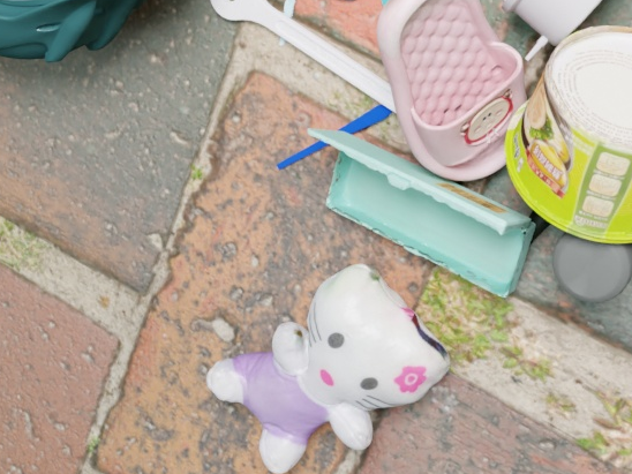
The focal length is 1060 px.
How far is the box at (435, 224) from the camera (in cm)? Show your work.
Edge pixels: (309, 132), (533, 238)
Physical span ≈ 20.1 cm
Apparent span = √((533 − 309)² + (238 − 132)²) = 248 px
Distance from the camera = focal length × physical span / apparent span = 1060 × 20.1 / 248 = 85.9 cm
